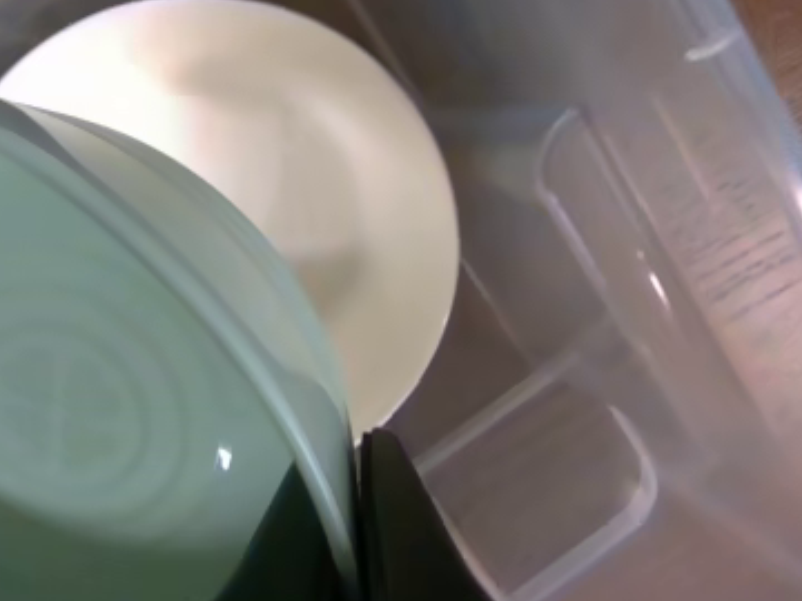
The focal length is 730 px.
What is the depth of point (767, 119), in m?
0.255
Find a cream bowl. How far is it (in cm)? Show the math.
Location: (290, 168)
Opposite edges: (114, 8), (445, 322)
Span in the image = √((445 − 114)² + (322 − 8)²) = 456 px
Actual span ≈ 12.1 cm
Distance = focal length × actual span / span in the image = 730 × 12.1 / 456 = 19.4 cm
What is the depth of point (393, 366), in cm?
20.8
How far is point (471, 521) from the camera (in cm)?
25.5
